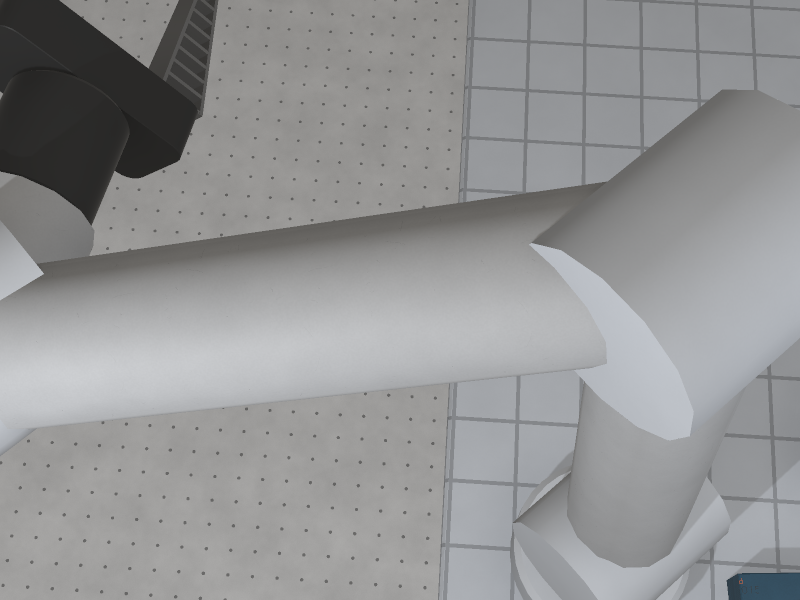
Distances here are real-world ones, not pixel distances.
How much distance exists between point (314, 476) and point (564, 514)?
2.623 feet

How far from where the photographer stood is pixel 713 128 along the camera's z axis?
0.412 meters

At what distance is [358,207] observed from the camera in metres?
1.581

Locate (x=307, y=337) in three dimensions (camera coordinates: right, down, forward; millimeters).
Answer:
(-32, 13, 432)

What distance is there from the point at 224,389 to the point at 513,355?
10.7 centimetres

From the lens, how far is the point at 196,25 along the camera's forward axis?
0.623 metres

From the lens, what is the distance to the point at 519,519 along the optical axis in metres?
0.707

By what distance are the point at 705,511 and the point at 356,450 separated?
0.814 m

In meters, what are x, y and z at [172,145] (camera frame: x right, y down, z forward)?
(-0.104, -0.071, 0.569)

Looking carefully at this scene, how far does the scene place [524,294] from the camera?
0.414 metres

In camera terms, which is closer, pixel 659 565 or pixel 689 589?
pixel 659 565

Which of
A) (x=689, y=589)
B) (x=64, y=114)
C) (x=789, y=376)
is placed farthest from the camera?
(x=789, y=376)

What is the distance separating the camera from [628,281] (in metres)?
0.384

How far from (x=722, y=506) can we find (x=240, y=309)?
36.2cm

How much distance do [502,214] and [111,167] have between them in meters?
0.204

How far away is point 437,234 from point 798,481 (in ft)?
1.603

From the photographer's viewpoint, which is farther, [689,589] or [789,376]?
[789,376]

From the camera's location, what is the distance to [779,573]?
77.1 centimetres

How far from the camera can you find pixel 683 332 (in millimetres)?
383

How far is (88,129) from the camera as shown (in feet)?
1.743

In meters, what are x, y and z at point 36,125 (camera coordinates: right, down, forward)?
(-0.153, -0.073, 0.521)

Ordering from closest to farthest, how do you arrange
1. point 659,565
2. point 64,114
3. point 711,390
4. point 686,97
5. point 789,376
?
point 711,390 < point 64,114 < point 659,565 < point 789,376 < point 686,97

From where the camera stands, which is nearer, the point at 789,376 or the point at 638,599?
the point at 638,599
